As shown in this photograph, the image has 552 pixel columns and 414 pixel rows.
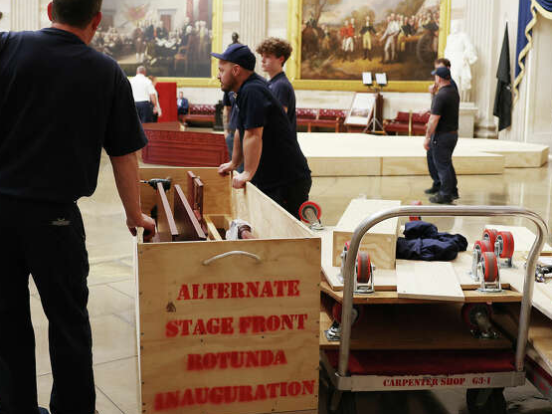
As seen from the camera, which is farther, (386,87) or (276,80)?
(386,87)

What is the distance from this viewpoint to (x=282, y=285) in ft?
9.14

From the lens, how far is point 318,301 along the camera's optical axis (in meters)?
2.82

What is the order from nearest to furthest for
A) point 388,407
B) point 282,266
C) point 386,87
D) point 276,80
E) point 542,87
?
1. point 282,266
2. point 388,407
3. point 276,80
4. point 542,87
5. point 386,87

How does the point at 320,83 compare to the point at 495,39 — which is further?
the point at 320,83

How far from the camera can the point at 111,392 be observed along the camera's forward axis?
140 inches

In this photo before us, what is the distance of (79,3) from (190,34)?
66.2 ft

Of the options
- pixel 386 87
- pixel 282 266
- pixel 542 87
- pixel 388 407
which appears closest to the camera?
pixel 282 266

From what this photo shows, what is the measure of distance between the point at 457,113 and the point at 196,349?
275 inches

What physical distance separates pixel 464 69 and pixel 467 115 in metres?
1.10

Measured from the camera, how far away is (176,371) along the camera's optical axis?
2771 mm

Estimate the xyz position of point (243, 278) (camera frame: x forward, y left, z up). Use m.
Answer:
(2.75, 0.12, -0.27)

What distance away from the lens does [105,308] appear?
192 inches

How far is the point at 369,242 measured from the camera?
3.45 meters

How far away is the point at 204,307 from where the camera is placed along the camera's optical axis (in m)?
2.74

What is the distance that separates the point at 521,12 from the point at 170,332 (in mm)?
15450

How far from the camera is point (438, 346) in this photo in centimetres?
321

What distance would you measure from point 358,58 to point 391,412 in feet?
57.4

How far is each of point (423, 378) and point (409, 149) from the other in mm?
10622

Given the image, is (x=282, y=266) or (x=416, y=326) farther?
(x=416, y=326)

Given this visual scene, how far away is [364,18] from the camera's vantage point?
1971 centimetres

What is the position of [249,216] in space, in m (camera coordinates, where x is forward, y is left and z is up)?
(4.36, 0.16, -0.06)

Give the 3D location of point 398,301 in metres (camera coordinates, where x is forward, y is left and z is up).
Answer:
(3.09, -0.53, -0.40)
